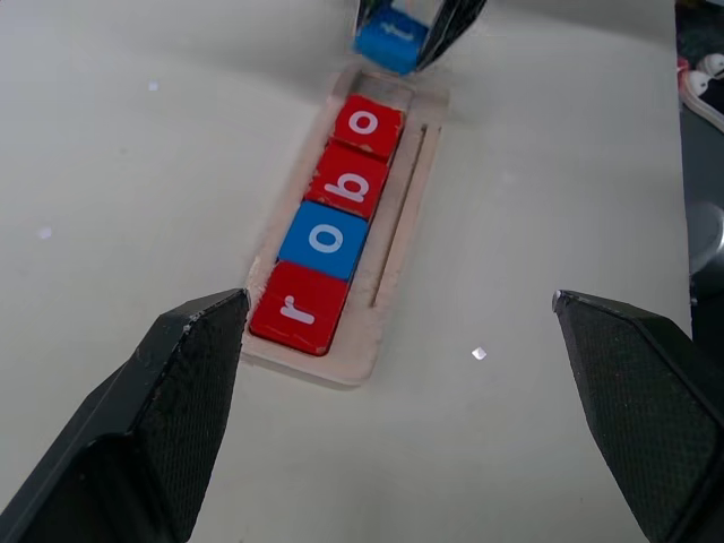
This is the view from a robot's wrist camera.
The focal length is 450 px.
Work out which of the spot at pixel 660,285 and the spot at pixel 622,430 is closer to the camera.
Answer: spot at pixel 622,430
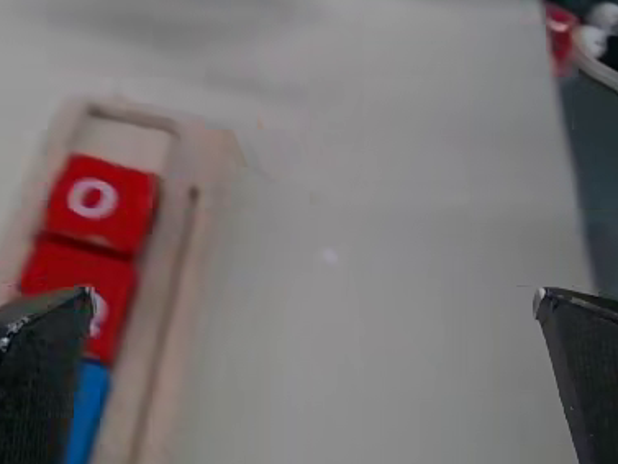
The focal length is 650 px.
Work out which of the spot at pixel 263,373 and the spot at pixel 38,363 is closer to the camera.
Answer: spot at pixel 38,363
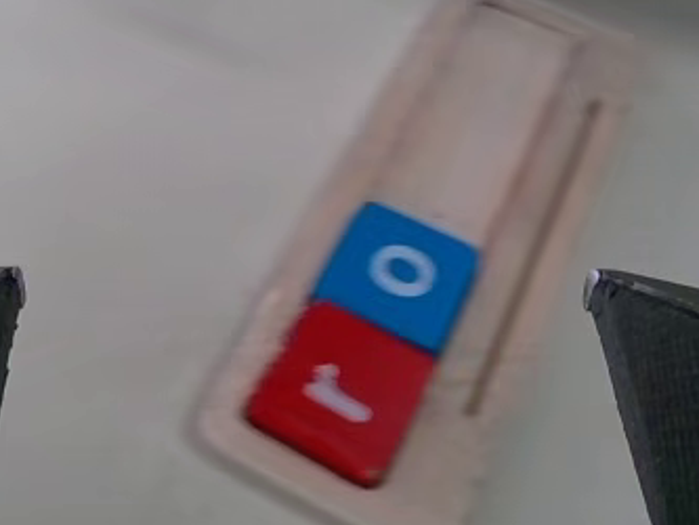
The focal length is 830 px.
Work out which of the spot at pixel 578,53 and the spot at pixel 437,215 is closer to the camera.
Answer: spot at pixel 437,215
